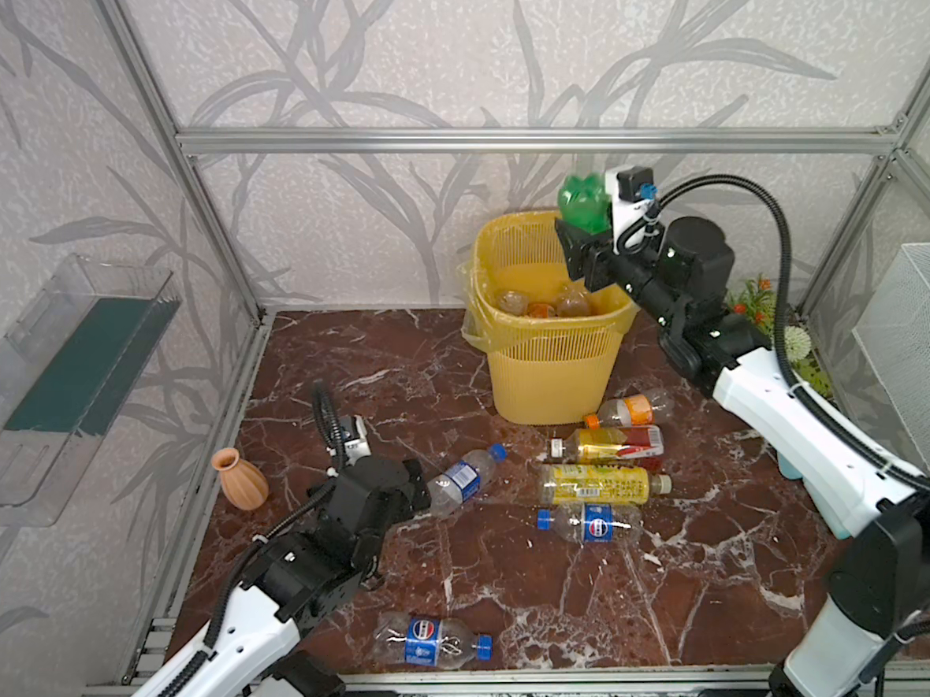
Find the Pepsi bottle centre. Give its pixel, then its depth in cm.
(585, 524), 86.7 cm
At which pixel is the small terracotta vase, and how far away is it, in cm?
(243, 484), 88.7 cm
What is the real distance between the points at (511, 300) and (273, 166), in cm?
47.9
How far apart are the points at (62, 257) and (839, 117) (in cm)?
117.1
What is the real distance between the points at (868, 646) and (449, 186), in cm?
89.3
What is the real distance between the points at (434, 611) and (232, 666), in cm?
41.0
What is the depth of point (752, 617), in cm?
84.1
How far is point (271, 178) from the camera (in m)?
1.031
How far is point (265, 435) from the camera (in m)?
1.036
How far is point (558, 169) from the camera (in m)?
1.017
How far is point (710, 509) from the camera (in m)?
0.946
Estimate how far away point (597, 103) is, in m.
0.934
